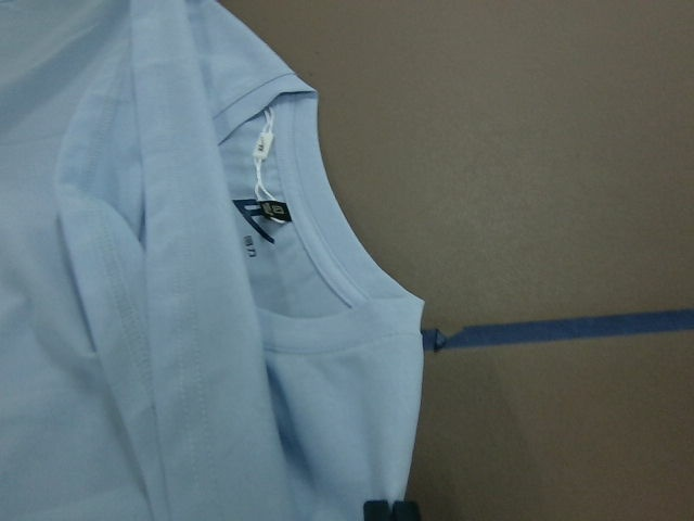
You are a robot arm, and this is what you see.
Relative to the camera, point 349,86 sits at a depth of 313 mm.
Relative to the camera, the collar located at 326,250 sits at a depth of 250 mm.
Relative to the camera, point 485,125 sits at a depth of 289 mm.
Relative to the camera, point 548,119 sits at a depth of 288 mm.
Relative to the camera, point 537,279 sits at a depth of 234 mm.
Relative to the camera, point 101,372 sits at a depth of 232 mm.
